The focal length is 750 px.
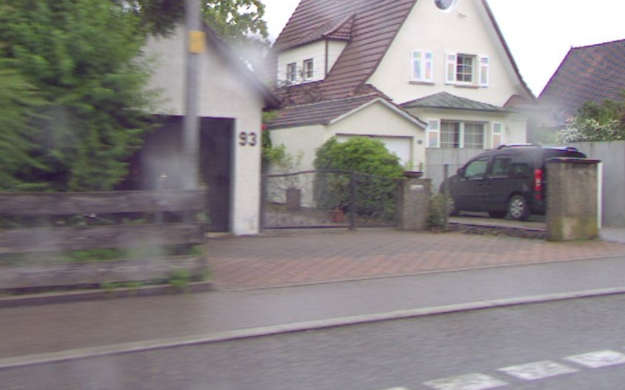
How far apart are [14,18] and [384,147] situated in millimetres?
11115

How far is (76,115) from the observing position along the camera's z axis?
7.62 m

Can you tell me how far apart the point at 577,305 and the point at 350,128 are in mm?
13674

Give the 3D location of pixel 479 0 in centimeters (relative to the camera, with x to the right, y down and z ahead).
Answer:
(681, -789, 3310)

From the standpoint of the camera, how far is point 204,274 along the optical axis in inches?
282

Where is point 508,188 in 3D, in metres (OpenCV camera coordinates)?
(4.68, -0.18, 19.81)

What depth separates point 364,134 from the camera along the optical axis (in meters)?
18.0

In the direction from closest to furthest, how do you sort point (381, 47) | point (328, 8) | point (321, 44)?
point (381, 47)
point (321, 44)
point (328, 8)

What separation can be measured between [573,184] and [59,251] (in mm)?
8856

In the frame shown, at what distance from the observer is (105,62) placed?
791 cm

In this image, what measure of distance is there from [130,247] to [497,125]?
26.8 m

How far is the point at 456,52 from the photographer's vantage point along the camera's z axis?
3599 centimetres

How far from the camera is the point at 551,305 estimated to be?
740cm

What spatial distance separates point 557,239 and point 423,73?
21.4m

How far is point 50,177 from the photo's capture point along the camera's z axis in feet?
25.2

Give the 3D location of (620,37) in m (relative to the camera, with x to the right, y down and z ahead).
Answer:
(17.04, -8.67, 46.44)

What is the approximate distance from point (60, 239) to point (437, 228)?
28.6 ft

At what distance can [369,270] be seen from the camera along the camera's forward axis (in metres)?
8.41

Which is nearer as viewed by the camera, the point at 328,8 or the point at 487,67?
the point at 487,67

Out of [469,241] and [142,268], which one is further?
[469,241]

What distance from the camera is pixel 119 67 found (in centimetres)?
787

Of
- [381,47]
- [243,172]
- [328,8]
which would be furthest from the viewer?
[328,8]

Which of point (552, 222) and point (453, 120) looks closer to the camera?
point (552, 222)
